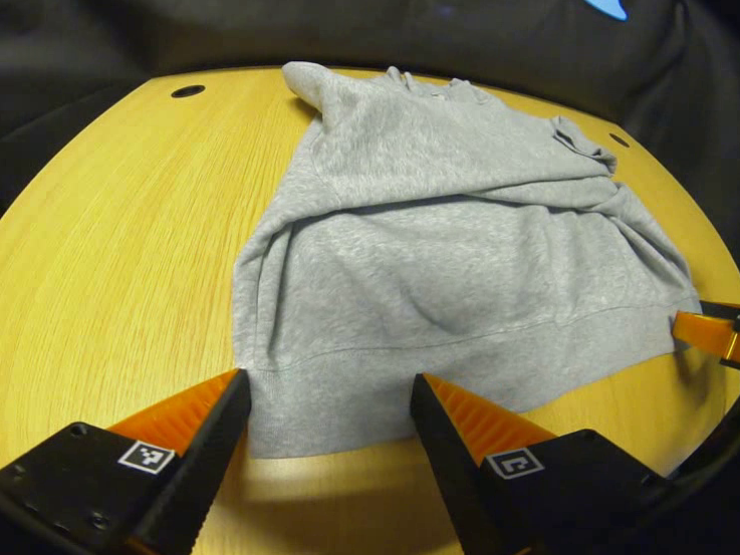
How far back from the lens is the point at (452, 245)? Reply in plain English. -> The point at (452, 245) sits about 7.9 inches away.
distance from camera to the point at (258, 56)? Reply in plain English. -> It's 15.6 inches away.
How far away does the point at (582, 331) sit from the point where this was shot? Reply in plain English. -> 6.7 inches or so.
What's the range from the camera to the point at (208, 21)? Reply in plain English. -> It's 12.1 inches away.
What's the distance from my viewpoint to the point at (168, 167)? Reply in plain English. -> I'd say 9.1 inches.
What is the Euclidean distance between the point at (587, 373) and the point at (258, 56)? Reply in plain English. -> Around 24.8 inches, point to point.
Work out how far the point at (587, 373) is from the camera's viewpoint. Reply in plain English. -> 6.2 inches or so.
Can you tell how far the point at (579, 295) is from the camera? Reply in plain English. -> 7.4 inches, roughly.
